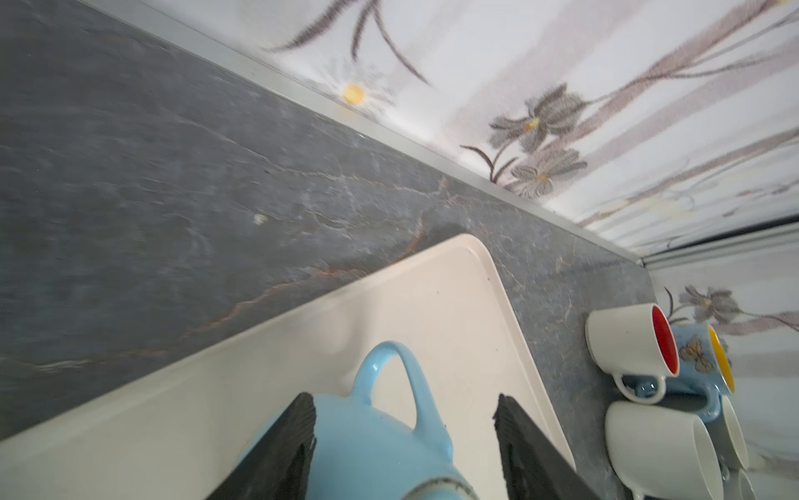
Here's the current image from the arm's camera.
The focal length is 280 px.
**Swinging the camera left or right: which one points it more at the beige tray located at (x=154, y=441)?
Options: left | right**
left

**Does the handle located at (x=628, y=393) fall inside the left half of the frame?
Options: yes | no**
no

**For someone facing the lens head-on, which arm, left or right, would have to reach across their body to touch the handle located at (x=628, y=393)?
Options: left | right**
right

